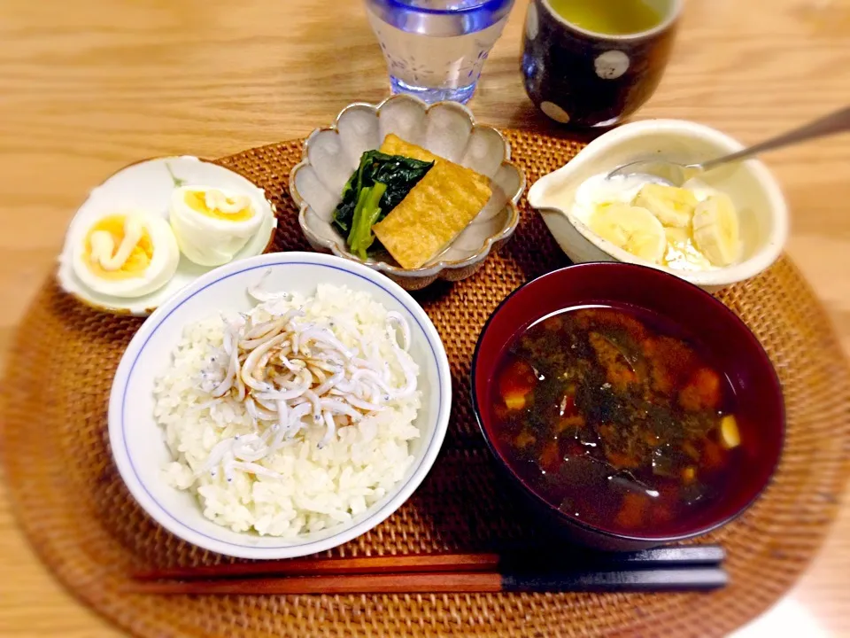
Query: To pick up the white rice bowl at column 313, row 472, how wide is it across, in cm?
Result: Approximately 12.7 cm.
Query: Can you tell how far the red lacquer soup bowl at column 676, row 323 is from the camera, in cm?
Result: Approximately 31.8 cm.
Query: The red lacquer soup bowl at column 676, row 323 less wide than 5 cm?
Result: No.
Query: how long is the white ceramic bowl with spout at column 679, row 150 actually, not in the image
Use cm.
Result: Approximately 11.3 cm.
